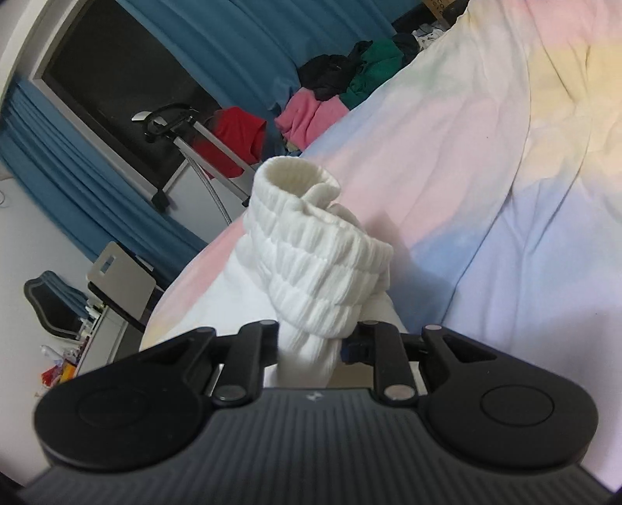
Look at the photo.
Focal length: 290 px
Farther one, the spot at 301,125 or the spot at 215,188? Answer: The spot at 215,188.
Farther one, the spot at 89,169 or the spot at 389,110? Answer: The spot at 89,169.
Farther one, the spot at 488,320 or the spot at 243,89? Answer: The spot at 243,89.
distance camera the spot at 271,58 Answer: 128cm.
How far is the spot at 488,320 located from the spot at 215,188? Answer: 175cm.
